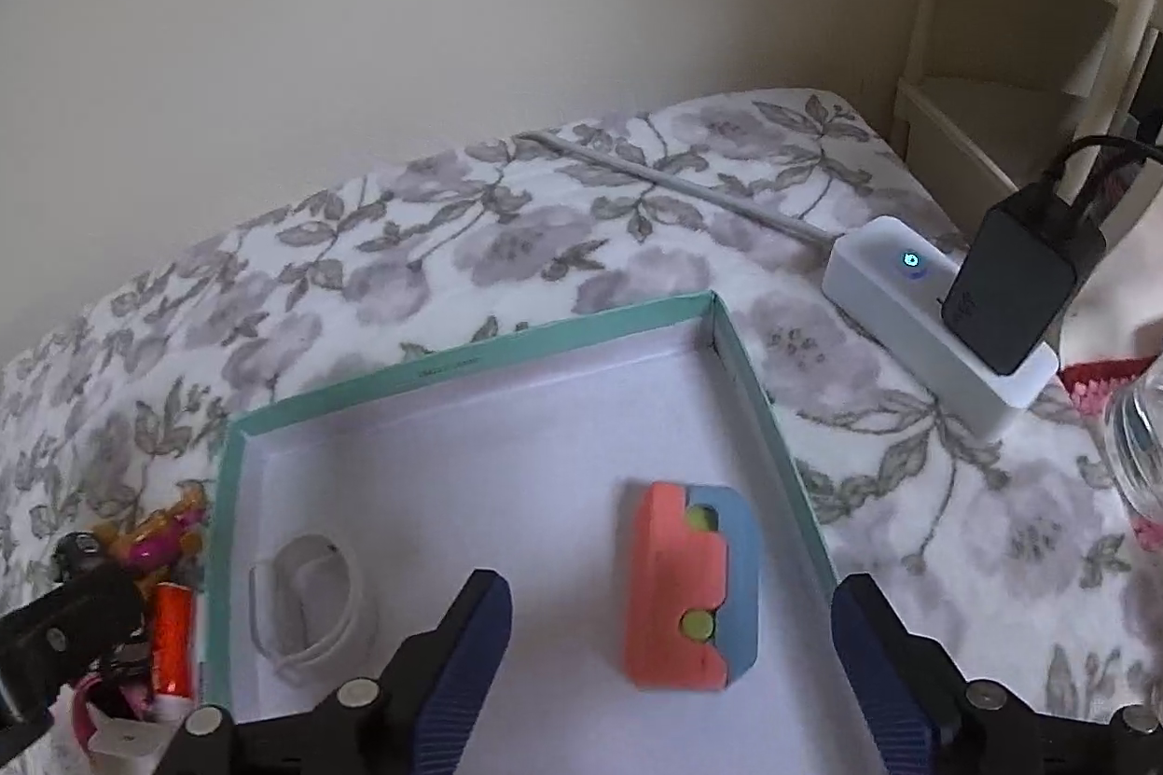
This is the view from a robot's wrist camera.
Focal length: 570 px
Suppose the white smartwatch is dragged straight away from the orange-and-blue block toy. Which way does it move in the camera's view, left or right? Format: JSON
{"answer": "left"}
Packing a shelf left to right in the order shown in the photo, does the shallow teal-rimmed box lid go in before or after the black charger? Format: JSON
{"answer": "before"}
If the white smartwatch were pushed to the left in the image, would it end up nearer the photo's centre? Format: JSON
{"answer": "no"}
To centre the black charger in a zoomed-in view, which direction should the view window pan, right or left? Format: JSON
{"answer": "right"}
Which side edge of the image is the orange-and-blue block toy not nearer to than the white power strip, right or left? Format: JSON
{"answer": "right"}
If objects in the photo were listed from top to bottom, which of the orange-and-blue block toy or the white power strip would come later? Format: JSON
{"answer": "the orange-and-blue block toy"}
